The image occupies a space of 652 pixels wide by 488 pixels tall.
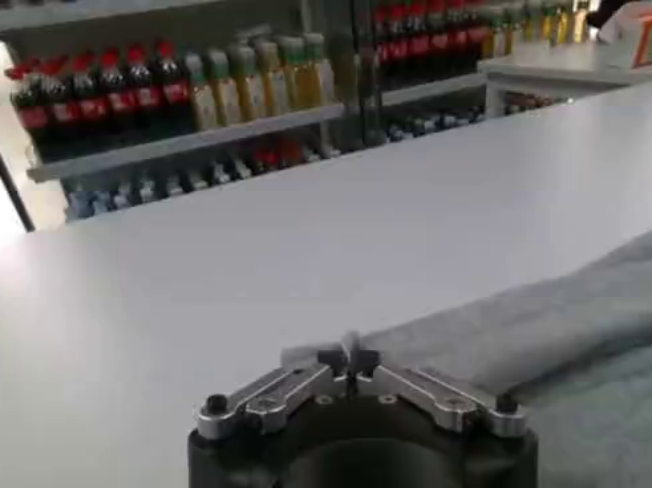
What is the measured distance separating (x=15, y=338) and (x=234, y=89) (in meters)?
1.061

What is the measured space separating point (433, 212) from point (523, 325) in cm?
17.5

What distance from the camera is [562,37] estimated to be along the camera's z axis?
1.523 m

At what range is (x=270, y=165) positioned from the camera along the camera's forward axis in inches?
53.38

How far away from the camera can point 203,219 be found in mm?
466

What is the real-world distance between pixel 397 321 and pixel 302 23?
154.6 cm

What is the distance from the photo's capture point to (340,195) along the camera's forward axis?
47.7 centimetres

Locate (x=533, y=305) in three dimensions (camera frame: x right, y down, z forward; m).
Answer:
(0.126, 0.038, 0.267)

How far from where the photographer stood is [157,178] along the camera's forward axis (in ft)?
4.661

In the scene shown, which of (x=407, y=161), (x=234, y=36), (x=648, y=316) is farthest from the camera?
(x=234, y=36)

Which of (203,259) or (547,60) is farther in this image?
(547,60)

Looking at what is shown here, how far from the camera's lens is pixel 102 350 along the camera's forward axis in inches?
11.27

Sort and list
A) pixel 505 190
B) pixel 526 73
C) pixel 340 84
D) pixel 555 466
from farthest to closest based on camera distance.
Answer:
pixel 340 84 → pixel 526 73 → pixel 505 190 → pixel 555 466

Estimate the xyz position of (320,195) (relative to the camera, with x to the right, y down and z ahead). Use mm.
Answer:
(-6, -53, 485)

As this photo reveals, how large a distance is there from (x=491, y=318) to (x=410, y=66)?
1315mm

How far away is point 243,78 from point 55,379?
113.5 cm

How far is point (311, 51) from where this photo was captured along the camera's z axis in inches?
50.85

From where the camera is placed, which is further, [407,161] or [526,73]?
[526,73]

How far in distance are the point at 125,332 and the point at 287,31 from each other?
1.508 meters

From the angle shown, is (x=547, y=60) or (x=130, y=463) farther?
(x=547, y=60)

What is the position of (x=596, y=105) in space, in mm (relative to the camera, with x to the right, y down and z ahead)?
(415, -213, 674)

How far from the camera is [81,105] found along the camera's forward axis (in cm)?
112.7

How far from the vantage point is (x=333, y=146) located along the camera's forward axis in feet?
4.980
